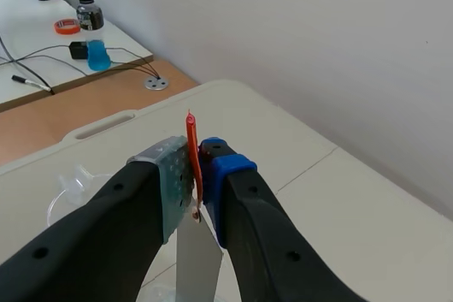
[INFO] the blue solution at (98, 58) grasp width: 6 cm.
